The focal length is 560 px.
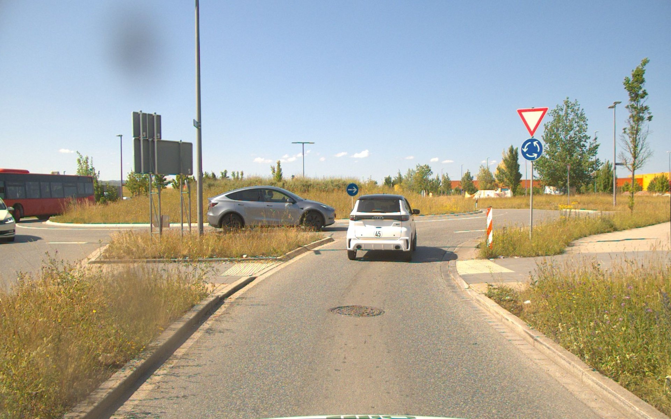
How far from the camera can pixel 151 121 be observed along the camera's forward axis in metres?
15.0

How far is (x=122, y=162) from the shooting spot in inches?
2086

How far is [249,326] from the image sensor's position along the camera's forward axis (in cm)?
673

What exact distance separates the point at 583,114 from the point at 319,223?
50.1m

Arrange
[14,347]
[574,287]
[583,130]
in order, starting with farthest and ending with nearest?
[583,130], [574,287], [14,347]

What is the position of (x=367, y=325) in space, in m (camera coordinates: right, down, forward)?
(0.31, 1.36, 6.75)

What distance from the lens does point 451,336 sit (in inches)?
251

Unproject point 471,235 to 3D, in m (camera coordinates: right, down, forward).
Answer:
(4.16, 0.90, 17.99)

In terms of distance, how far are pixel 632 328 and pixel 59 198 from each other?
40021 mm

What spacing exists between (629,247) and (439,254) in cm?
455

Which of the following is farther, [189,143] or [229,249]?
[189,143]

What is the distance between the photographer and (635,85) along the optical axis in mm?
23290

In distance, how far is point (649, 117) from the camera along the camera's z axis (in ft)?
76.7

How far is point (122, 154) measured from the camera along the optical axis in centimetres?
5303

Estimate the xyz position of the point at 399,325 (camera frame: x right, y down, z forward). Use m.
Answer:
(0.71, 1.37, 6.80)

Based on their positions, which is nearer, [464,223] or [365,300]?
[365,300]

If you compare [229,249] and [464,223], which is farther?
[464,223]

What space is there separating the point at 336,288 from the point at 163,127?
833 centimetres

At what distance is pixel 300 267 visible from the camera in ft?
39.5

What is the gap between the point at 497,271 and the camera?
426 inches

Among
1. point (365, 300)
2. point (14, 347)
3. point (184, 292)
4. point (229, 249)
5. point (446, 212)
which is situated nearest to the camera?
point (14, 347)

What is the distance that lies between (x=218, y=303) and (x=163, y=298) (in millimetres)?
1701

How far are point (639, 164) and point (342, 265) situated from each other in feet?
56.4
